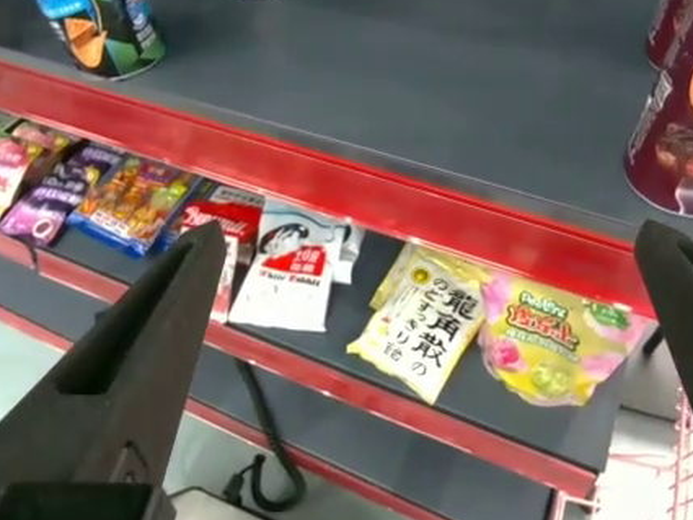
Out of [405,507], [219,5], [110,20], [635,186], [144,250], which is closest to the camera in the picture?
[635,186]

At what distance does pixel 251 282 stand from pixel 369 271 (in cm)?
16.4

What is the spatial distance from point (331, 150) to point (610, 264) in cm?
17.2

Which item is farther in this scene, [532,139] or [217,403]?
[217,403]

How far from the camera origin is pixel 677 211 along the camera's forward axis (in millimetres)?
264

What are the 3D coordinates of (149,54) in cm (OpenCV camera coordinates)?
(-13.8, -14.4, 38.3)

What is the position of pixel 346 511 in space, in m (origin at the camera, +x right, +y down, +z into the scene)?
(0.001, 0.501, 1.064)

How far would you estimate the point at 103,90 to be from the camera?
38.2cm

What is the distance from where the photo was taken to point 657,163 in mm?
252

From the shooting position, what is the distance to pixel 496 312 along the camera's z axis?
580mm

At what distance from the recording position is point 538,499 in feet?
3.037

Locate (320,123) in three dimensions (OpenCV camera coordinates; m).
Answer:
(-0.016, -0.086, 0.336)

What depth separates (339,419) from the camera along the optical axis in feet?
3.484

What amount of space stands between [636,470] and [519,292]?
735 millimetres

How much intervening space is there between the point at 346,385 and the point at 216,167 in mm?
412

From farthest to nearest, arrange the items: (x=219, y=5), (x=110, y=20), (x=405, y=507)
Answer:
(x=405, y=507) > (x=219, y=5) > (x=110, y=20)

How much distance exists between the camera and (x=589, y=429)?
1.999ft

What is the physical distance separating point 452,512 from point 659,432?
0.474 metres

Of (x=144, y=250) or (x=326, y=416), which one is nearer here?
(x=144, y=250)

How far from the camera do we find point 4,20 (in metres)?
0.455

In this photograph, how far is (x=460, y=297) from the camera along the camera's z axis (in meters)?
0.696

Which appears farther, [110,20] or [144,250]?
[144,250]

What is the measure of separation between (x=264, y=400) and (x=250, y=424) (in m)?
0.055
